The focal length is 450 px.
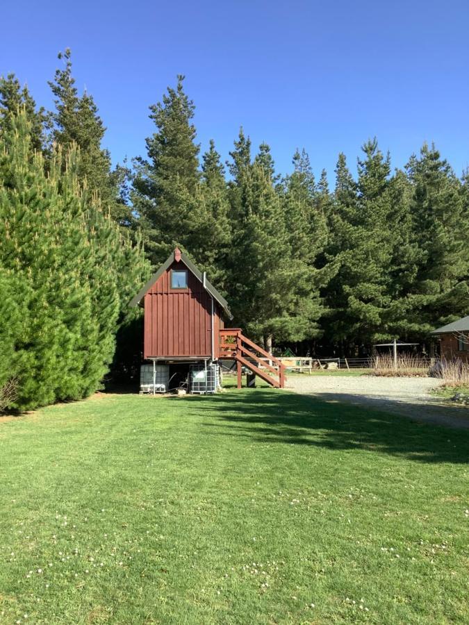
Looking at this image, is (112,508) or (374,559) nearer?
(374,559)

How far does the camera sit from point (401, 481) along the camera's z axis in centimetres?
577

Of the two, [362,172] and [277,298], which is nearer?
[277,298]

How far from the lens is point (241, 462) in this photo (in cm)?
677

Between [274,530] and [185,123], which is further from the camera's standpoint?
[185,123]

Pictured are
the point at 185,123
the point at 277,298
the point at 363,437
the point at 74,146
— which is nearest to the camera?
the point at 363,437

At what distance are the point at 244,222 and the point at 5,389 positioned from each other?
24.4 m

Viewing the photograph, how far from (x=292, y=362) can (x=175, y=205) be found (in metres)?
14.4

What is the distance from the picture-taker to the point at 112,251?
20219mm

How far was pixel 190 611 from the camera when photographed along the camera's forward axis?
3.00 meters

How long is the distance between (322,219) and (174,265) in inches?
986

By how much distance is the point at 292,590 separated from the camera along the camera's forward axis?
323 centimetres

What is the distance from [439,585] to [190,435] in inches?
244

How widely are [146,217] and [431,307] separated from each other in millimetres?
25646

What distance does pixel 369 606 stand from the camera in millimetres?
3027

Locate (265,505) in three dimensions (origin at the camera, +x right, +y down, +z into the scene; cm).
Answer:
(34, 214, 495)

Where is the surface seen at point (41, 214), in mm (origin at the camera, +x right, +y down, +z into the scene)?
(-5721, -2891, 13227)

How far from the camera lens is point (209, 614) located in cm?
297

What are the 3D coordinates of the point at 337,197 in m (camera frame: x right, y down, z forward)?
(11.48, -12.84, 49.88)

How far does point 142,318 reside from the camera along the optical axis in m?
22.0

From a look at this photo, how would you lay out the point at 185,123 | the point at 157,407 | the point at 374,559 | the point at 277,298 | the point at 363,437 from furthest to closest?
the point at 185,123, the point at 277,298, the point at 157,407, the point at 363,437, the point at 374,559

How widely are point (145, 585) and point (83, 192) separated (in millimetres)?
17799

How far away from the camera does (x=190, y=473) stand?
6238 millimetres
